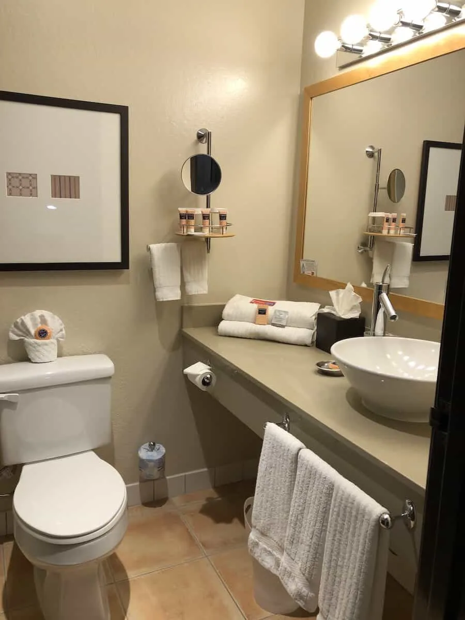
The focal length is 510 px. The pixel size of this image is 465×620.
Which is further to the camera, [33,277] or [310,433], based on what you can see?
[33,277]

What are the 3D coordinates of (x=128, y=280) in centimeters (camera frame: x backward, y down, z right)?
(-217, -13, -45)

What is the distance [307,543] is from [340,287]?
1129mm

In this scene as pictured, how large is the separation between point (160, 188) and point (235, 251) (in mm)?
456

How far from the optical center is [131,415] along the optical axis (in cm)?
230

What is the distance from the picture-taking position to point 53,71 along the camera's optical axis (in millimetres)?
1904

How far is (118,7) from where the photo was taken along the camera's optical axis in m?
1.96

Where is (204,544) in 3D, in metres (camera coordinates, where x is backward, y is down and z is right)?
(-2.12, 0.99, -0.12)

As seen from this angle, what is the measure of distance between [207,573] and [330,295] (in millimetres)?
1185

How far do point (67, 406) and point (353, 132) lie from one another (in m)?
1.56

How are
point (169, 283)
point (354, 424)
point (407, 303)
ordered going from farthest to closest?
1. point (169, 283)
2. point (407, 303)
3. point (354, 424)

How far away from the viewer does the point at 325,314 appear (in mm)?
2006

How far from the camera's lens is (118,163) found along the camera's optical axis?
205cm

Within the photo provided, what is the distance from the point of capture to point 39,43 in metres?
1.87

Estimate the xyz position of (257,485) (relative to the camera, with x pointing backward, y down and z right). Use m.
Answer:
(-1.53, 0.53, 0.08)

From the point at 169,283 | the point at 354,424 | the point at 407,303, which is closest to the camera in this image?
the point at 354,424

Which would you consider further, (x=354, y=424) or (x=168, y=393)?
(x=168, y=393)

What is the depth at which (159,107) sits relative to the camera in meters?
2.10

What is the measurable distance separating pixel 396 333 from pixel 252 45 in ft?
4.59

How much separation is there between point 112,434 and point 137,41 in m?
1.66

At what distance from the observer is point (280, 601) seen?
1637 millimetres

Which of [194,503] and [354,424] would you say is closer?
[354,424]

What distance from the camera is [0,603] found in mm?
1796
